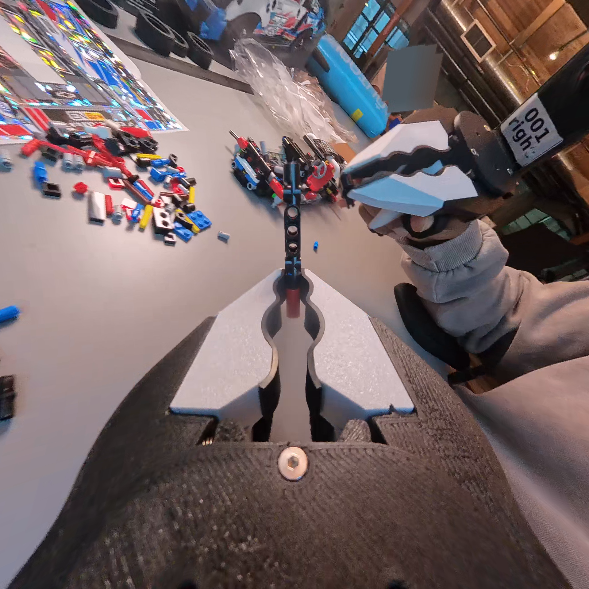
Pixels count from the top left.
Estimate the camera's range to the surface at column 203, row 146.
11.0 inches.
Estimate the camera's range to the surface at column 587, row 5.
94.2 inches.
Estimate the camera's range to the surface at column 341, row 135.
22.6 inches.
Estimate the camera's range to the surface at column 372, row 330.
3.5 inches.
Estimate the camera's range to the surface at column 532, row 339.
12.3 inches.
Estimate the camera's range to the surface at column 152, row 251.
6.8 inches.
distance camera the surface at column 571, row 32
142.8 inches.
